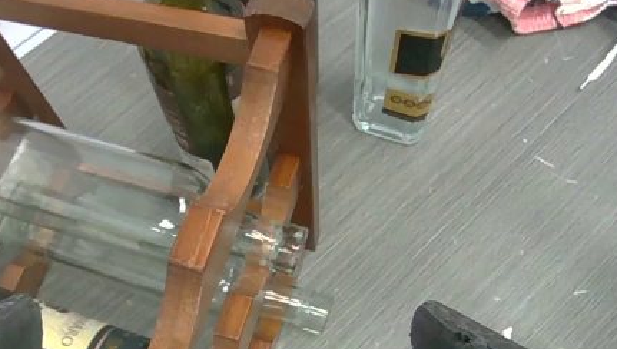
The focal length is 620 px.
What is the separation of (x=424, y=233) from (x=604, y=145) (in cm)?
17.2

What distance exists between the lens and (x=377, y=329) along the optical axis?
0.478 meters

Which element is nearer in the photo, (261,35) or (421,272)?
(261,35)

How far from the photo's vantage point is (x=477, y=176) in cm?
54.0

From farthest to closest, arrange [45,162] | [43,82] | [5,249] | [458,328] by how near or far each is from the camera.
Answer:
[43,82] → [5,249] → [45,162] → [458,328]

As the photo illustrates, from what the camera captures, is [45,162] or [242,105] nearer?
[242,105]

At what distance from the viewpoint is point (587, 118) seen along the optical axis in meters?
0.564

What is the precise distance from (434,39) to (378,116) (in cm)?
11.0

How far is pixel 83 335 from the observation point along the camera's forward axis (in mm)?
399

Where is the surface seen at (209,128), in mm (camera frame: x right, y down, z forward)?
(-68, -31, 422)

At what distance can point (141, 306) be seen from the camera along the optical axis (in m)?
0.489

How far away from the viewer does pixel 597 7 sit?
0.596 metres

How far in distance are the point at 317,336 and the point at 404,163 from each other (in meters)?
0.169

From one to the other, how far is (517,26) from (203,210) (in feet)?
1.473

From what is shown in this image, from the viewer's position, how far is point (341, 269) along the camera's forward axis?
50.2cm

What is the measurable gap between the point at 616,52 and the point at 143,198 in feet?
1.494

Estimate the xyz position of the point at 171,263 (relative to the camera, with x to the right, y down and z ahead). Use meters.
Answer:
(-0.053, 0.034, 0.232)

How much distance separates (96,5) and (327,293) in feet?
0.925

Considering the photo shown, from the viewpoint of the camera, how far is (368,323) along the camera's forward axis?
0.480 m

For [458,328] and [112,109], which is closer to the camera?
[458,328]

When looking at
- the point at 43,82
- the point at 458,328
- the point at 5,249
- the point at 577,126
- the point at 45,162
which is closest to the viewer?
the point at 458,328

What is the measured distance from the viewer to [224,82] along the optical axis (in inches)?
15.47

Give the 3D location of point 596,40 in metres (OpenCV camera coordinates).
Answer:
(0.255, -0.118, 0.602)
